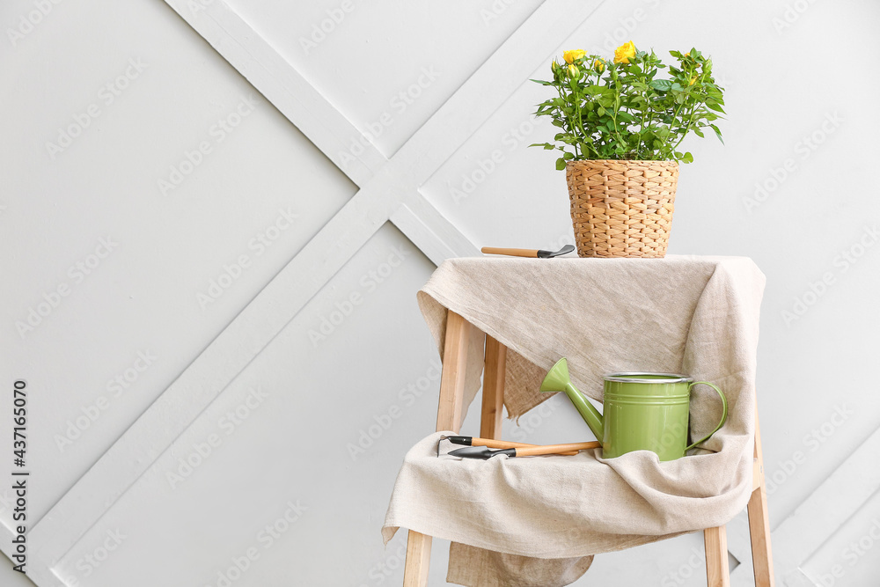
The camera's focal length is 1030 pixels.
<question>How far from the camera would you say the wicker basket planter near (621, 206) is?
[a] 13.8 m [b] 6.7 m [c] 1.6 m [d] 3.3 m</question>
<answer>[c]</answer>
<question>Let me know the depth of the potted rose plant near (627, 142).
[a] 1.6 m [b] 1.1 m</question>
<answer>[a]</answer>
<question>Which one is closer to the lens, the point at (482, 267) or the point at (353, 465), in this image?
[a] the point at (482, 267) [b] the point at (353, 465)</question>
<answer>[a]</answer>
<question>How far is the point at (446, 158) from me, looking through this camera?
[a] 0.7 m [b] 1.3 m [c] 2.2 m</question>
<answer>[c]</answer>
<question>Give me the depth of the point at (800, 419).
[a] 2.2 m [b] 1.2 m</question>
<answer>[a]</answer>
<question>Determine the distance from the point at (482, 267) to the potted rose plant near (627, 142).
[a] 0.1 m [b] 0.2 m [c] 0.3 m</question>
<answer>[c]</answer>
<question>How far from the wicker basket planter near (621, 206) is the point at (800, 419)?
[a] 0.8 m [b] 0.5 m</question>
<answer>[a]</answer>
